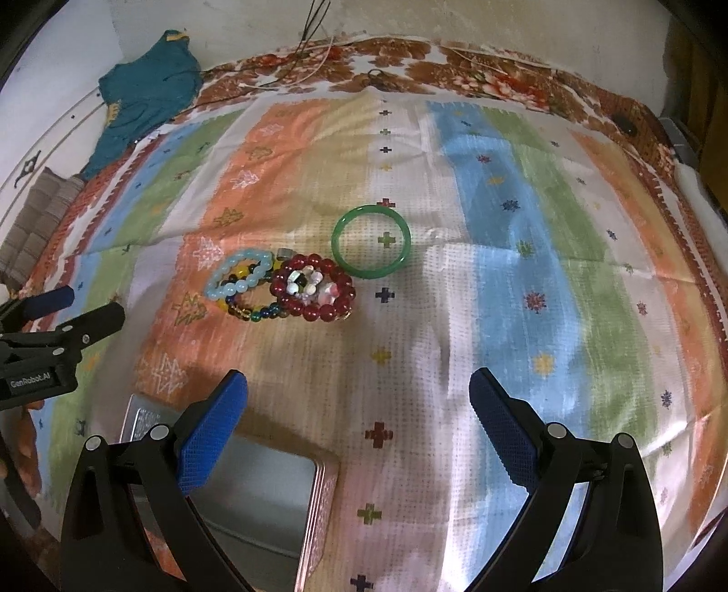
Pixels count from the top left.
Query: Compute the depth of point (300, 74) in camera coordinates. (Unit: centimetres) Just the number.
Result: 53.3
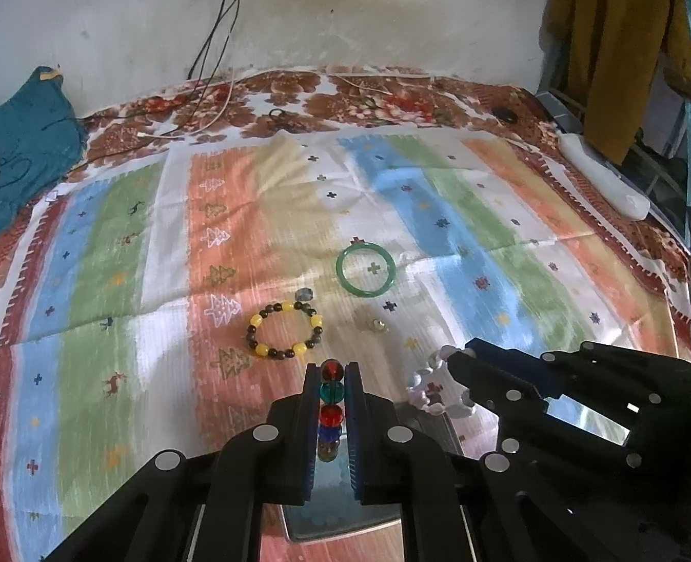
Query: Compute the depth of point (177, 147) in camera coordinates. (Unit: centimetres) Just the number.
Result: 57.9
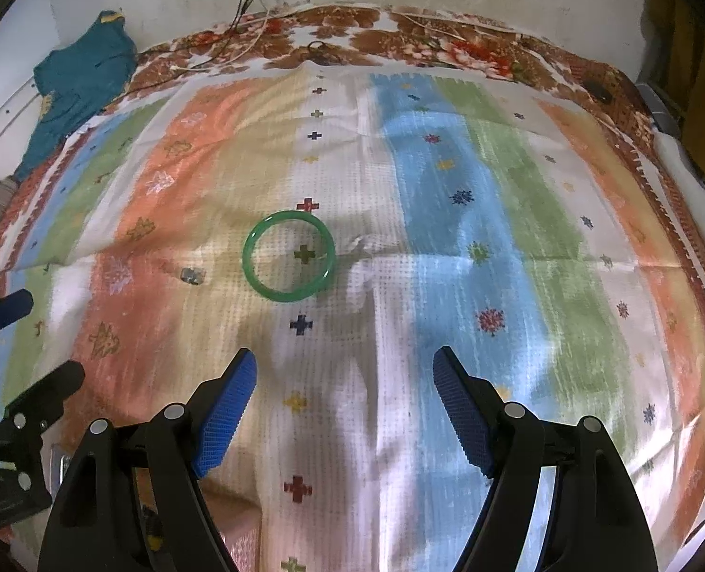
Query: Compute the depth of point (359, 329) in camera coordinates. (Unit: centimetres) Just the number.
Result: 19.9
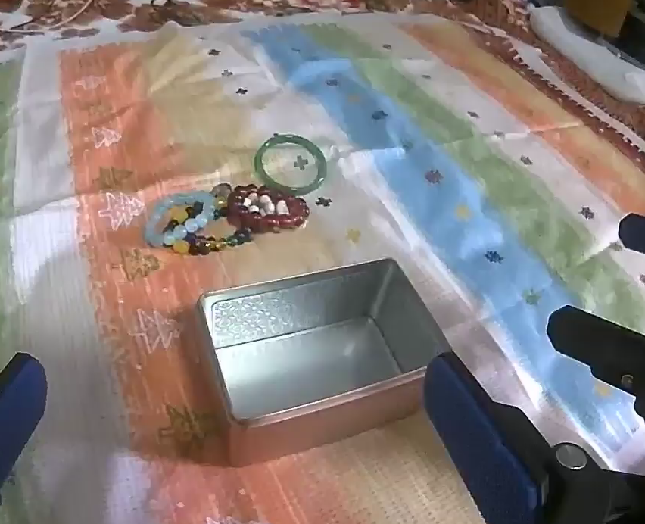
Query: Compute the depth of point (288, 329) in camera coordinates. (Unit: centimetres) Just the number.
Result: 33.8
